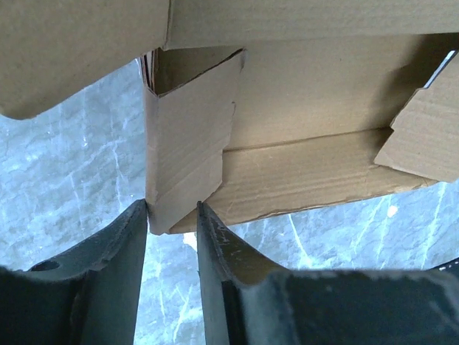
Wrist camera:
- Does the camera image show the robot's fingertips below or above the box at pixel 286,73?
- below
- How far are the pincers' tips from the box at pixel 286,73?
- 3.7 in
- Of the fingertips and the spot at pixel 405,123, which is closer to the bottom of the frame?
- the fingertips
